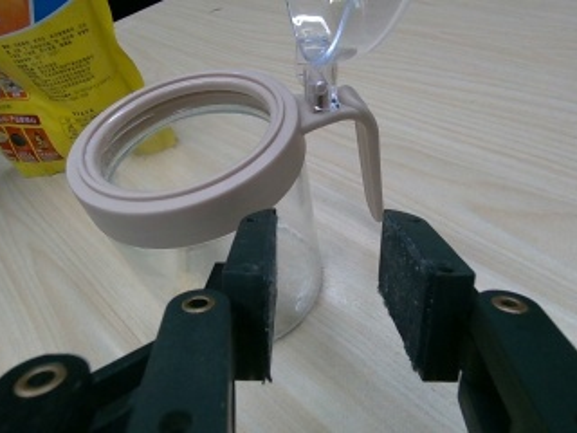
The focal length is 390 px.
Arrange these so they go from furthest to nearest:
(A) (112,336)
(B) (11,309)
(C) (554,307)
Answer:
1. (B) (11,309)
2. (A) (112,336)
3. (C) (554,307)

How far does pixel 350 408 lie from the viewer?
15.1cm

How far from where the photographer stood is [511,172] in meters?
0.224

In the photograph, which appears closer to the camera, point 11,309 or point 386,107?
point 11,309

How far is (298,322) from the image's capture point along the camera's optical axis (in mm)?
176

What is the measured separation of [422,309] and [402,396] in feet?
0.307

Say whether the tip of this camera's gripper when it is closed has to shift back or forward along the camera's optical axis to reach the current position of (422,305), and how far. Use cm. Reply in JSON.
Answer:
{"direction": "back", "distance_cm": 3.6}

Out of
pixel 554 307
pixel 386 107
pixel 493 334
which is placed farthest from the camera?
pixel 386 107

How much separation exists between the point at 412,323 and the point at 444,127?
8.29 inches

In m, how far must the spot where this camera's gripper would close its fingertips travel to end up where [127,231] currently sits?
0.057

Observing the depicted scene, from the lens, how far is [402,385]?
0.154 m

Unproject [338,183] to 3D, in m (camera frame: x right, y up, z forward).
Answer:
(0.030, 0.020, 0.239)

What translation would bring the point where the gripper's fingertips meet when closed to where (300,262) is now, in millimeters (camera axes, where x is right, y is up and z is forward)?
(-6, -10, 47)

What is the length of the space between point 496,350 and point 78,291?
0.692 feet

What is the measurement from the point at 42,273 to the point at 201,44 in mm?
287

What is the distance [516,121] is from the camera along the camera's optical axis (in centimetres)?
25.4

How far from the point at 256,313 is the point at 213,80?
108 mm

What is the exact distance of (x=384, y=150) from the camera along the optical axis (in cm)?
25.3

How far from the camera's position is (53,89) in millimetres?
247

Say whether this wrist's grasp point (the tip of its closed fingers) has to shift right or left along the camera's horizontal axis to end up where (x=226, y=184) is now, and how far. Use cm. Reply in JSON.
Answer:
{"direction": "left", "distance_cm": 2.8}

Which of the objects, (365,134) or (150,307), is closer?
(365,134)

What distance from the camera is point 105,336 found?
19.0 centimetres

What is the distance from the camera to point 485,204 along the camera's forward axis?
21.1 cm

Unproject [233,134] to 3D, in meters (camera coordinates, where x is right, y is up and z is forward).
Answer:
(-0.041, 0.061, 0.291)

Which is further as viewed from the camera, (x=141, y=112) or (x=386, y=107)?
(x=386, y=107)

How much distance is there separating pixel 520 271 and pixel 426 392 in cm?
7.5

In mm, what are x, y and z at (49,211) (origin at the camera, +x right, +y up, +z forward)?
(-159, 3, 262)
